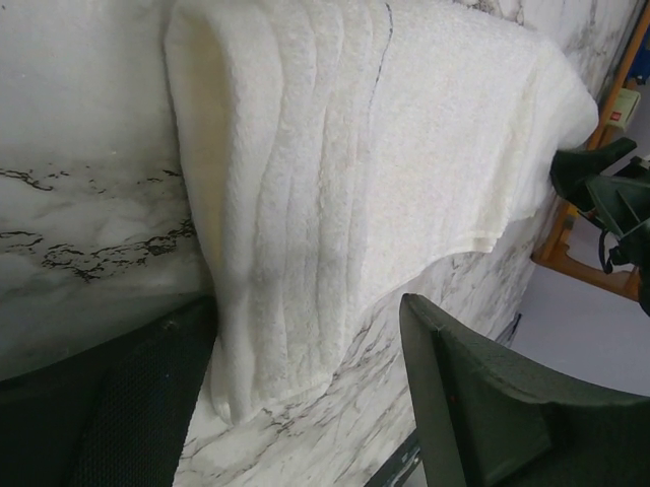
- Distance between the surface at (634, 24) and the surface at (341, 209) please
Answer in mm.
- around 759 mm
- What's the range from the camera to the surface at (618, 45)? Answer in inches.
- around 24.8 in
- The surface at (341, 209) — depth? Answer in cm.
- around 14.8 cm
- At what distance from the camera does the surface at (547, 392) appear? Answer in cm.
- around 6.7 cm
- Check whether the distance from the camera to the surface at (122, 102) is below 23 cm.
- yes
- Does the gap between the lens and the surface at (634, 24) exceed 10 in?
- yes
